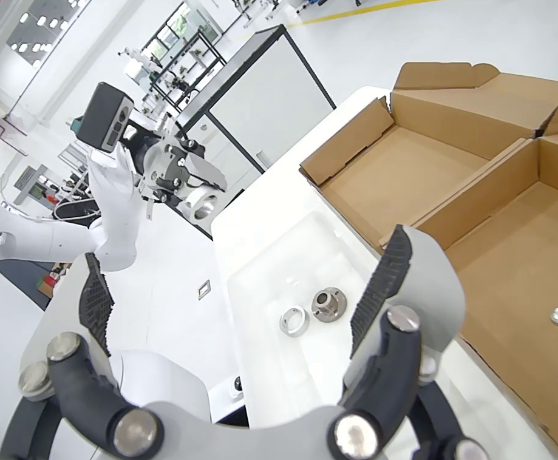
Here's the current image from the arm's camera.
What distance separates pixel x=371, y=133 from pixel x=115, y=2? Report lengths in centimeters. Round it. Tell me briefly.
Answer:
As the crow flies, pixel x=371, y=133 to pixel x=115, y=2 is 611 cm.
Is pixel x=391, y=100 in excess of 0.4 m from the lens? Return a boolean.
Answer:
true
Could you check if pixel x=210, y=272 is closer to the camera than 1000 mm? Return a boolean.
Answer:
false
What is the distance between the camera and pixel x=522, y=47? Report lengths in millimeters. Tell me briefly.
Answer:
The camera is separated from pixel x=522, y=47 by 1497 mm.
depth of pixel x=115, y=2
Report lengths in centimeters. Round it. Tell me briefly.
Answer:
The camera is separated from pixel x=115, y=2 by 457 cm.
